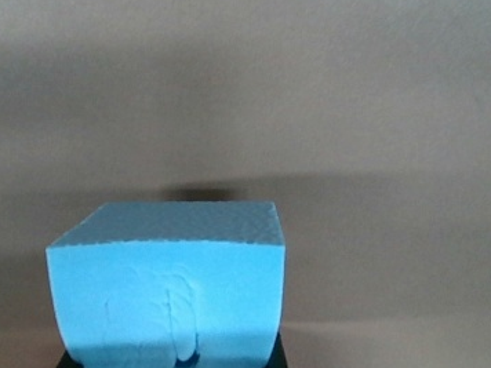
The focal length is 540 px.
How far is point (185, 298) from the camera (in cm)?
12.9
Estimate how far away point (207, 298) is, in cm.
12.9
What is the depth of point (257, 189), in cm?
21.1
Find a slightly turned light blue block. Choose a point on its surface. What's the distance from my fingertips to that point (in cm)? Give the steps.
Where the fingertips would meet: at (176, 357), depth: about 16.4 cm
Slightly turned light blue block: at (167, 288), depth: about 12.9 cm
Forward = object depth - fingertip depth = 12.9 - 16.4 = -3.5 cm
Right of the fingertips: about 0.0 cm
Down from the fingertips: about -2.9 cm
Total distance = sqrt(forward^2 + right^2 + down^2) = sqrt((-3.5)^2 + 0.0^2 + (-2.9)^2) = 4.5 cm
